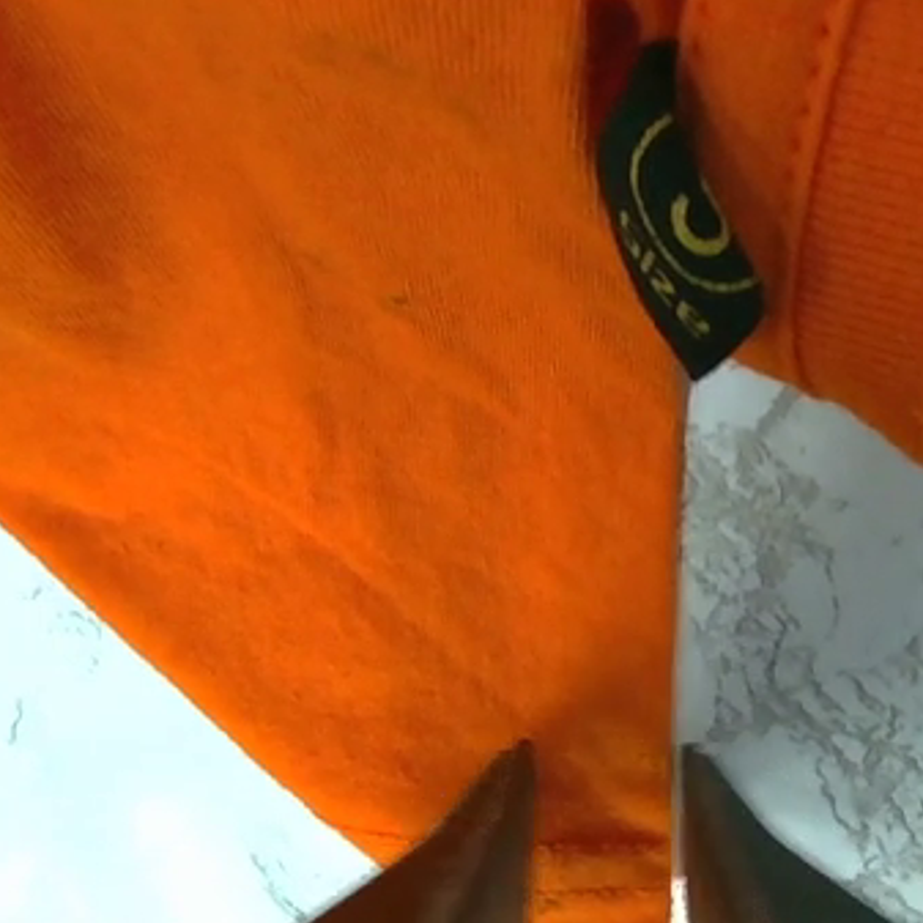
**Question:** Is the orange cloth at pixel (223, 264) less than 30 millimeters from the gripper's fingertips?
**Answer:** no

